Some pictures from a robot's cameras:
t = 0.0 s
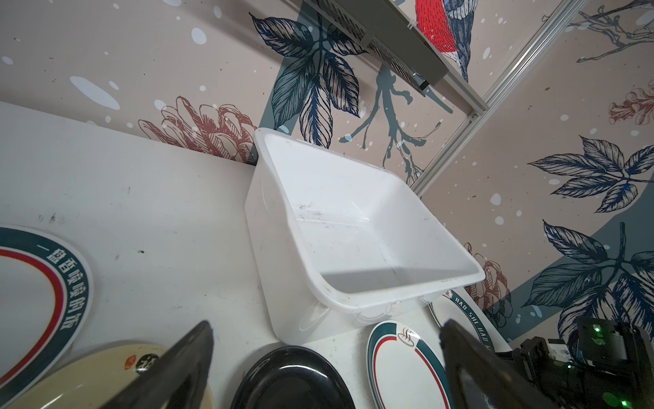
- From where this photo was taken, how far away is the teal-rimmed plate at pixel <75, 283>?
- 23.1 cm.
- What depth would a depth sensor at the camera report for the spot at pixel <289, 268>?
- 26.0 cm.
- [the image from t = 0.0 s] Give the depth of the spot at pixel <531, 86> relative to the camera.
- 67.7 cm.
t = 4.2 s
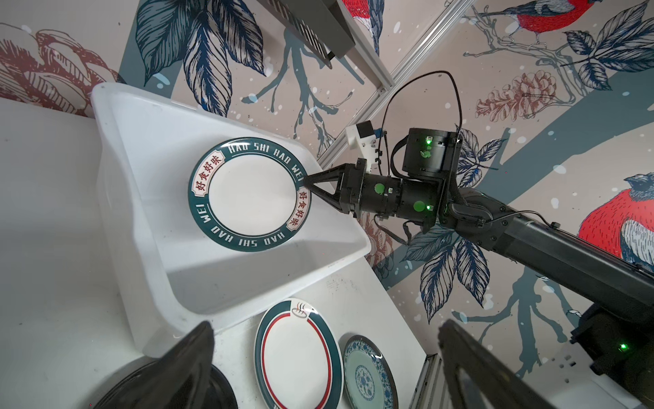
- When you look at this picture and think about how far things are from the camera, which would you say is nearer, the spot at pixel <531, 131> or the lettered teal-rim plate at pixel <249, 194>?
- The lettered teal-rim plate at pixel <249, 194>.
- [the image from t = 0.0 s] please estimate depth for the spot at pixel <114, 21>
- 35.5 cm.
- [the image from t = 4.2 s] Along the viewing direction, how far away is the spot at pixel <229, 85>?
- 52.8 cm.
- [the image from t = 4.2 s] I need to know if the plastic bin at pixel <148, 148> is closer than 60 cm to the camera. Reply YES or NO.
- YES.
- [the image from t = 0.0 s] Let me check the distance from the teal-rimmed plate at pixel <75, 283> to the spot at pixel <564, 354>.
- 72.5 cm.
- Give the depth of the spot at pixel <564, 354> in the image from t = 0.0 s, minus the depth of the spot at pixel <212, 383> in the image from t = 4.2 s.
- 13.5 cm.
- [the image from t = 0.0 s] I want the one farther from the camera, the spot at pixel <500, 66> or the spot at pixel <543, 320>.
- The spot at pixel <500, 66>.
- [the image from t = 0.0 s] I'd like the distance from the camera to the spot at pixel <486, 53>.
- 65.8 cm.
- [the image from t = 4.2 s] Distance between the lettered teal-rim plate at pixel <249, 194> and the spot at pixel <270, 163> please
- 6.2 cm.
